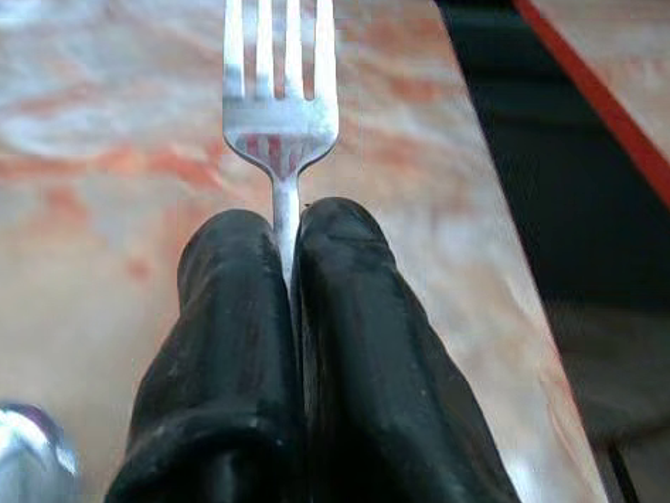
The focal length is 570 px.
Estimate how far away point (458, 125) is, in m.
0.383
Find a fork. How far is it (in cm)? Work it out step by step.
Position in the image: (285, 132)
Endpoints: (223, 131), (337, 131)
Span in pixels = 337 - 223 = 114 px
Actual span: about 2.3 cm
Distance = focal length * actual span / span in pixels = 570 * 2.3 / 114 = 11.5 cm
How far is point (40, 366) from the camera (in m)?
0.207
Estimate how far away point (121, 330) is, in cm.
22.2
